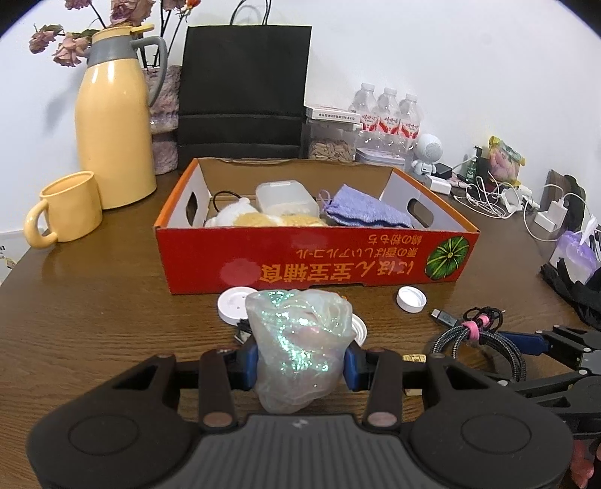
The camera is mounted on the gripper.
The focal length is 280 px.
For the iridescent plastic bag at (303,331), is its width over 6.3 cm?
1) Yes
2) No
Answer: 2
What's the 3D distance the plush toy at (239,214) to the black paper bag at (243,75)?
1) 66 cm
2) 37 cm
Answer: 2
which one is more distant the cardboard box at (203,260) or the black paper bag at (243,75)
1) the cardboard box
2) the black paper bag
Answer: 2
